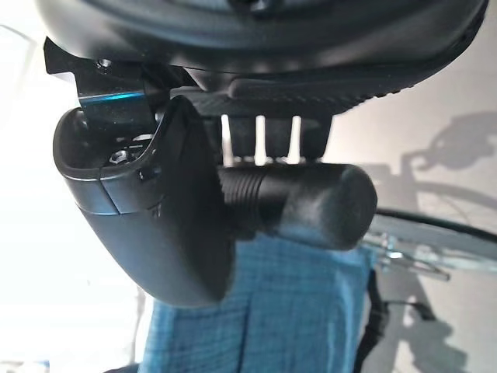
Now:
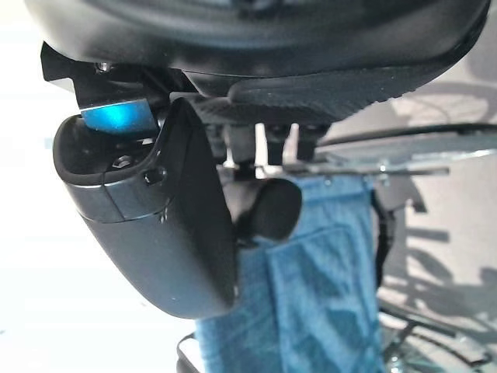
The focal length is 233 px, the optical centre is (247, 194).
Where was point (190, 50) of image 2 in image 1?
on the gripper
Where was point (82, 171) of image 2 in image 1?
on the gripper
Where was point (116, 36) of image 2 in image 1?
on the gripper
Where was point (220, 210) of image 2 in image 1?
on the gripper
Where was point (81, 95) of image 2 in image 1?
on the gripper
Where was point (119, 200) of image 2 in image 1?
on the gripper
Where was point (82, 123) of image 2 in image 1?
on the gripper
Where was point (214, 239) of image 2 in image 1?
on the gripper
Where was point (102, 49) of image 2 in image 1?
on the gripper
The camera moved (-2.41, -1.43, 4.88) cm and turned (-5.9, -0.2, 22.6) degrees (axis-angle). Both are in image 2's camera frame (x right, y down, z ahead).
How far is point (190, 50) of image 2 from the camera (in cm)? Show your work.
Same point in image 1: it moves with the camera, so can't triangulate
Estimated depth ≈ 4.8 cm
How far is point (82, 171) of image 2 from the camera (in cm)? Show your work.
Same point in image 1: it moves with the camera, so can't triangulate
Estimated depth ≈ 5.5 cm
